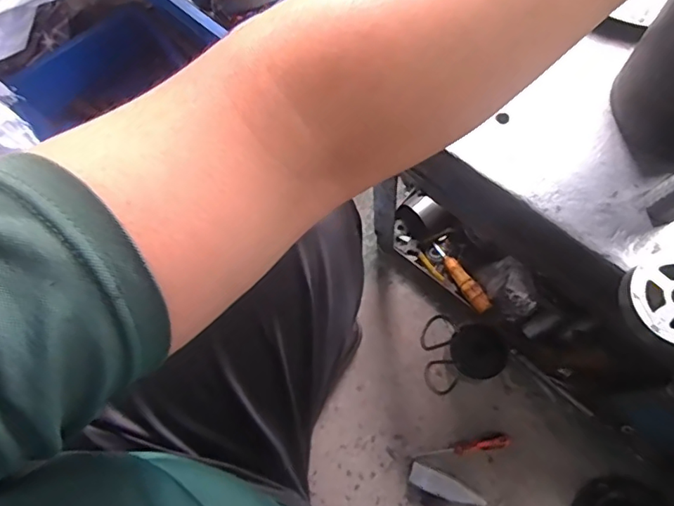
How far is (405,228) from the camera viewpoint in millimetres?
924

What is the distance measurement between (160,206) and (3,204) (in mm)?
51

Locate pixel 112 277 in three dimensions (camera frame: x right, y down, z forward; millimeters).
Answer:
(-78, 8, 187)

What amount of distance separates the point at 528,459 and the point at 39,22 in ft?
3.576

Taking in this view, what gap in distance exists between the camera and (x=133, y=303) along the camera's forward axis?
192 millimetres

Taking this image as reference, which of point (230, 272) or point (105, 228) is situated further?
point (230, 272)

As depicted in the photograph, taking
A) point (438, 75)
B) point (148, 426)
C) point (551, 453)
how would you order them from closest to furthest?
point (438, 75) < point (148, 426) < point (551, 453)

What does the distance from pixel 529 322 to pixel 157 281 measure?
0.762 metres

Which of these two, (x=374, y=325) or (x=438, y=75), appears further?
(x=374, y=325)

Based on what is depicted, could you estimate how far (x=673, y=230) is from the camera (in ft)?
1.553

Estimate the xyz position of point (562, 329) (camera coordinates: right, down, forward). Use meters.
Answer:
(0.354, 0.118, 0.820)

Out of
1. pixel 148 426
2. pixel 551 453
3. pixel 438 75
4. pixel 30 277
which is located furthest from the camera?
pixel 551 453

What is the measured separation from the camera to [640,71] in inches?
17.60

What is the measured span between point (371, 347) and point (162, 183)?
74.3 centimetres

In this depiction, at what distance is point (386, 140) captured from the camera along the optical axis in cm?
22.2

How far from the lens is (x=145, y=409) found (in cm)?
46.0

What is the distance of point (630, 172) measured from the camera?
483 mm

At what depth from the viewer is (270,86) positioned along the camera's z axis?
0.195 m

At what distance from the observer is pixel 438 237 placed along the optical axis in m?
0.938

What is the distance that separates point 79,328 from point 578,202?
43.2 centimetres

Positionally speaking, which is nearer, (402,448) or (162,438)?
(162,438)

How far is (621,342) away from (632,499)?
0.248 meters

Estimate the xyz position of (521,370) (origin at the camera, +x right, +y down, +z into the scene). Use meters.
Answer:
(0.302, 0.191, 0.863)
